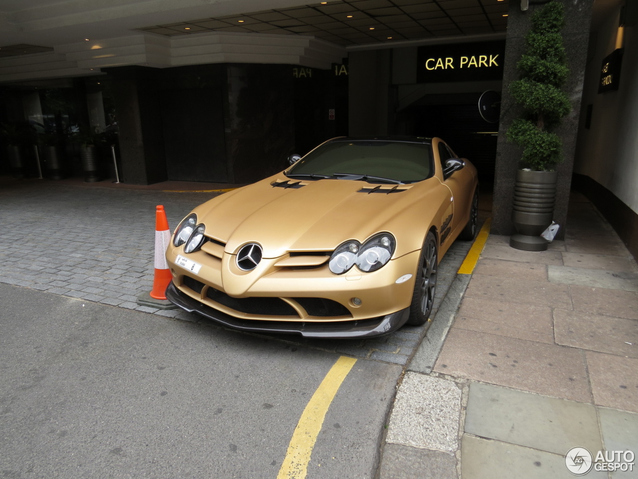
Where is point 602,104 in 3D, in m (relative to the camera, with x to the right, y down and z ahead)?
(5.69, -2.72, 9.36)

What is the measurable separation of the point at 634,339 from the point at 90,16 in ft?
32.3

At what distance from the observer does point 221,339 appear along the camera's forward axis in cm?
362

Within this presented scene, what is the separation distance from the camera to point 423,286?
3.68 m

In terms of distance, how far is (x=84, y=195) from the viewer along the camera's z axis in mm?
10758

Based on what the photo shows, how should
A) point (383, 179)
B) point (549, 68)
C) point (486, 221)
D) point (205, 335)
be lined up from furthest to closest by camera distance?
point (486, 221)
point (549, 68)
point (383, 179)
point (205, 335)

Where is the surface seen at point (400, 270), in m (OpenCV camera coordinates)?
(0.56, 0.21, 3.20)

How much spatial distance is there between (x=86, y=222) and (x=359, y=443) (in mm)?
6839

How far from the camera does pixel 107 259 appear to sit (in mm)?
5715

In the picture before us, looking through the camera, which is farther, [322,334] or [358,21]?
[358,21]

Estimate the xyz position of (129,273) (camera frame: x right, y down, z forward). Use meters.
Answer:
(-2.10, 0.38, 5.16)

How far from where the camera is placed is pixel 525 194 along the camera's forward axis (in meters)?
5.85

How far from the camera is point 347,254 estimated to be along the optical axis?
3.20 metres

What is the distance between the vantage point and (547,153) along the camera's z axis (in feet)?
18.6

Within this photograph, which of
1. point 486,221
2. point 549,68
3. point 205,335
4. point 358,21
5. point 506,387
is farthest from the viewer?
point 358,21

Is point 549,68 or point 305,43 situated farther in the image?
point 305,43

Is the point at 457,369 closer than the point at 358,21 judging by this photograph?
Yes

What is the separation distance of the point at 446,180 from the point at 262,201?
74.9 inches

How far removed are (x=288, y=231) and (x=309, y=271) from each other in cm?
40

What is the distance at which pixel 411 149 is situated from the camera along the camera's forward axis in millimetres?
4926

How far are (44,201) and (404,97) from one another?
10.7 m

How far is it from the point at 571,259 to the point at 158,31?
9557 mm

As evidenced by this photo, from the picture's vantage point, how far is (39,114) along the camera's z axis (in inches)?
615
